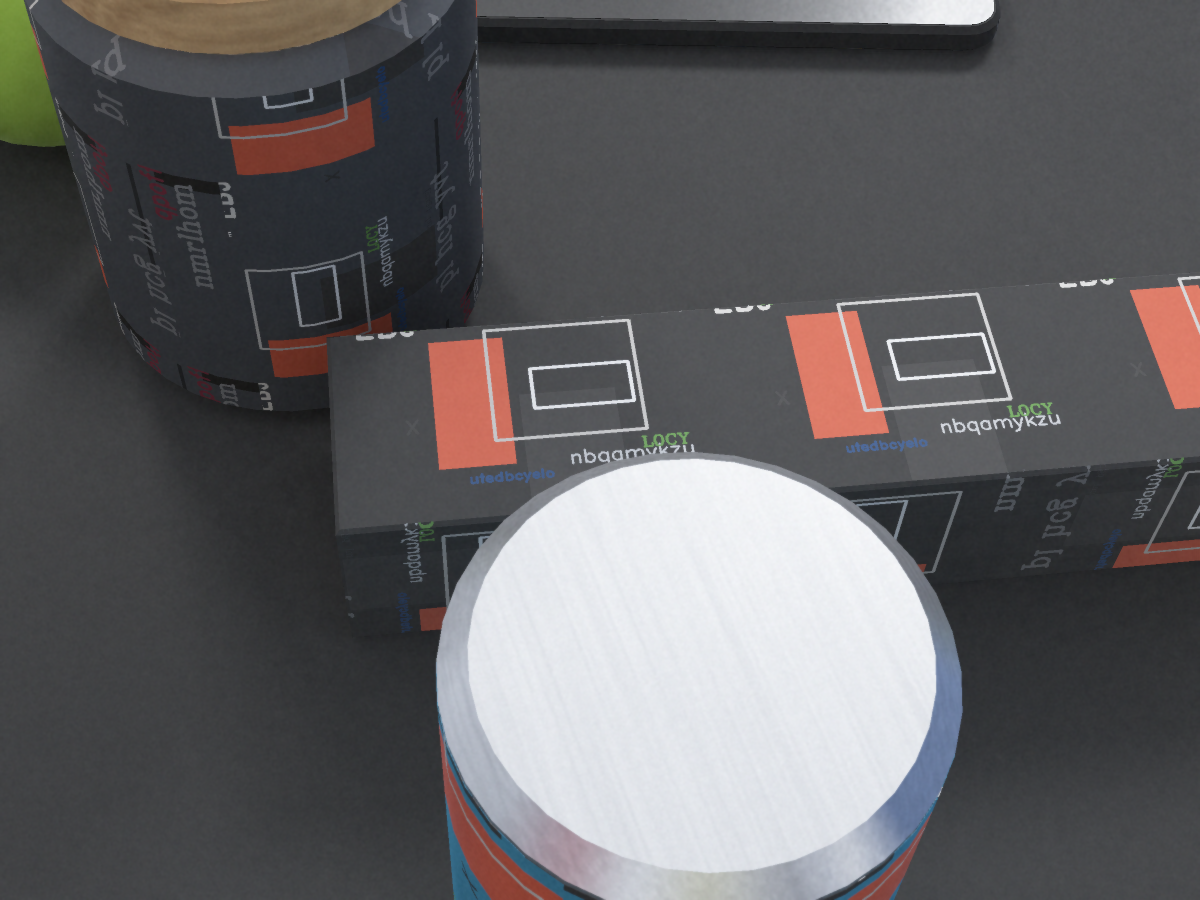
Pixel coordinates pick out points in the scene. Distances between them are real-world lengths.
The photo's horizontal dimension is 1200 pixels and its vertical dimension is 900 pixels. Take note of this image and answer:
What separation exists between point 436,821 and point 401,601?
0.141ft

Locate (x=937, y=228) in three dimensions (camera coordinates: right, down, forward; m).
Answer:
(0.081, -0.053, 0.432)

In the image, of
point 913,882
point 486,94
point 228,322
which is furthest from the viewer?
point 486,94

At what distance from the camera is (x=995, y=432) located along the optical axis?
34.9cm

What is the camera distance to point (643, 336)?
36.0cm

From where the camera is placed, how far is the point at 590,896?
21.0 cm

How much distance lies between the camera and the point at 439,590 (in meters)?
0.351

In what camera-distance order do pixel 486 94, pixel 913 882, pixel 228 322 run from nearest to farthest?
pixel 913 882 < pixel 228 322 < pixel 486 94

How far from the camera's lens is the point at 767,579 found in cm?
23.0

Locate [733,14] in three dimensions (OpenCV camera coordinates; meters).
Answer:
(0.034, -0.111, 0.462)

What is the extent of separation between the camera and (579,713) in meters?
0.218

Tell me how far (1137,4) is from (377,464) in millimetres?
262

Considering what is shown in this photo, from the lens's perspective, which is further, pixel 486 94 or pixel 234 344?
pixel 486 94

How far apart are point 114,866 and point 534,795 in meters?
0.150

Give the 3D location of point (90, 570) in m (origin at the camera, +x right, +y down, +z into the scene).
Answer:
(-0.104, 0.025, 0.369)

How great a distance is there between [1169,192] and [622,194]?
134 mm

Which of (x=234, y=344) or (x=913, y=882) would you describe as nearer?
(x=913, y=882)

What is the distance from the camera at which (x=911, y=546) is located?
0.360 m

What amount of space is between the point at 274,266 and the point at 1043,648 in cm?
17.1

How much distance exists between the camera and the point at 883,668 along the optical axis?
0.223 meters

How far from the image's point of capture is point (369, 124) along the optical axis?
32.9cm

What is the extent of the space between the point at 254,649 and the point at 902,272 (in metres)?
0.173
